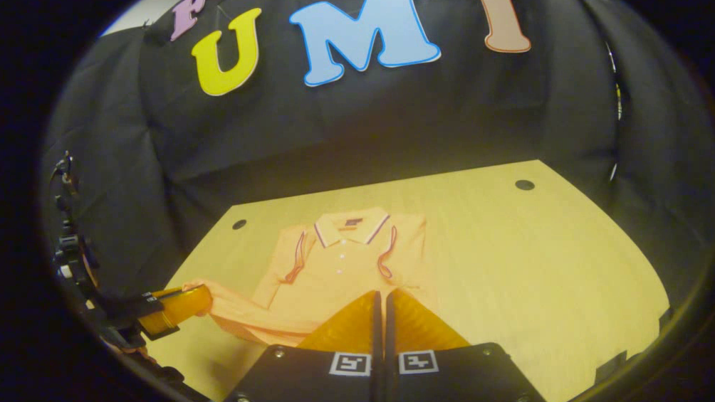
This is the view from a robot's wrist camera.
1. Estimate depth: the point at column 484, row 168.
That's 59.6 centimeters.
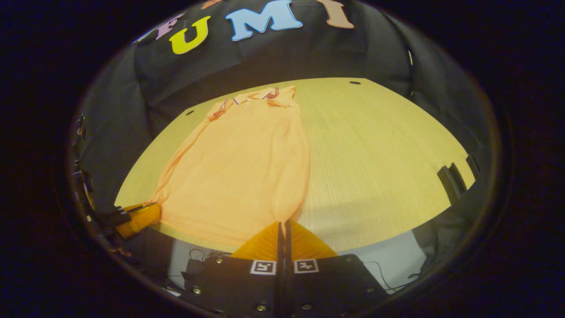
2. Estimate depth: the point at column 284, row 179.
That's 19.5 centimeters.
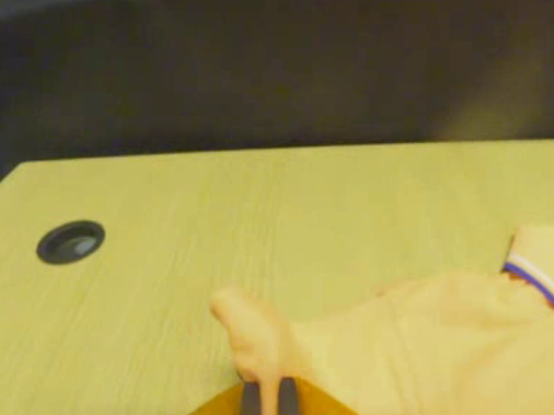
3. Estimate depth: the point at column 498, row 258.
That's 25.8 centimeters.
